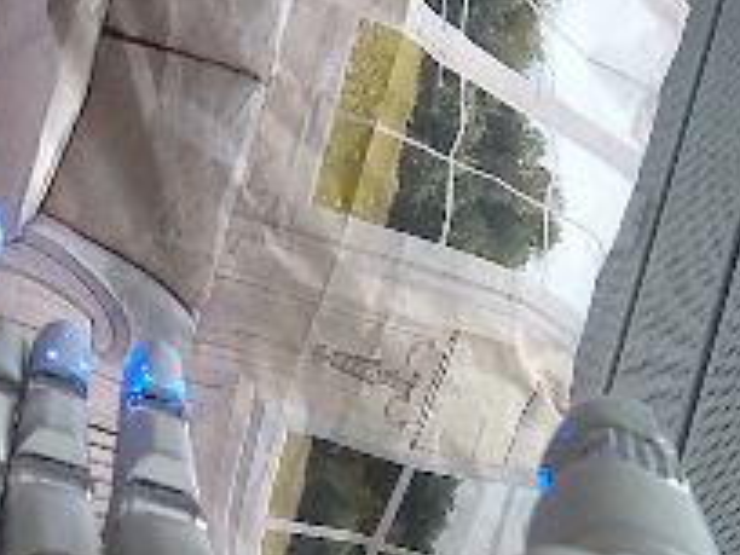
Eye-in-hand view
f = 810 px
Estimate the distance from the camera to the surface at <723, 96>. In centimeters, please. I'd say 199.2 cm.
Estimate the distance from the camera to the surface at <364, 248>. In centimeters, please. I'd say 72.9 cm.
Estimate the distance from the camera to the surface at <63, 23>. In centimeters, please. I'd say 65.7 cm.
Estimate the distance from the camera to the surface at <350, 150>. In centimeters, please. I'd say 72.4 cm.
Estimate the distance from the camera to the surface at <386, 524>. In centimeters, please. I'd say 79.8 cm.
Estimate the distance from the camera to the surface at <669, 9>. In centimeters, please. I'd say 104.2 cm.
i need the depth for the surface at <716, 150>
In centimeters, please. Close to 195.1 cm.
